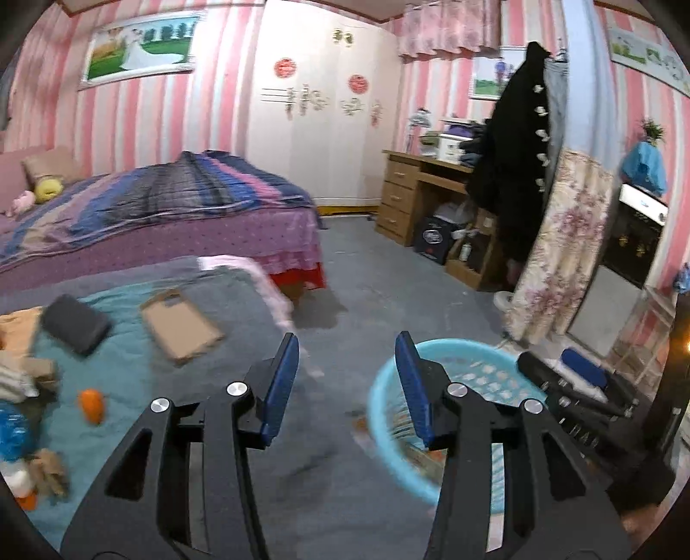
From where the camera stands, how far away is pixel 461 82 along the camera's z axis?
1748 mm

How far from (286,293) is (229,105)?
7.214 feet

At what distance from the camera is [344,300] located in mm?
1288

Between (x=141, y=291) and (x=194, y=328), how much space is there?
0.14 meters

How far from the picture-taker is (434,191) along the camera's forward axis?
1907 mm

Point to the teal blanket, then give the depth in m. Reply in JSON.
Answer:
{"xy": [180, 387], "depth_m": 0.217}

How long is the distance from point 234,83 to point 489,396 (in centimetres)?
295.8

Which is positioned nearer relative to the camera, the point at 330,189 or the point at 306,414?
the point at 306,414

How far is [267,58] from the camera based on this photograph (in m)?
1.58

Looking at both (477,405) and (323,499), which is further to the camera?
(323,499)

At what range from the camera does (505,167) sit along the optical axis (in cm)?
106.6

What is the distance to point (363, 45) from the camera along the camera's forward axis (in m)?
1.88

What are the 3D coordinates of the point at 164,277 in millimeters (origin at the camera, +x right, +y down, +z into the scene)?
(-298, 5, 368)

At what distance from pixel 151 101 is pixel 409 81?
261.3cm

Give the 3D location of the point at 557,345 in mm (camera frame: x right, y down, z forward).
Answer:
(1160, 389, 1079)

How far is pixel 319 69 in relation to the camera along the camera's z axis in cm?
183.9

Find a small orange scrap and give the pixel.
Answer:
[91, 405]

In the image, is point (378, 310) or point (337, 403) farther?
point (378, 310)

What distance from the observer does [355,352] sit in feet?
3.22
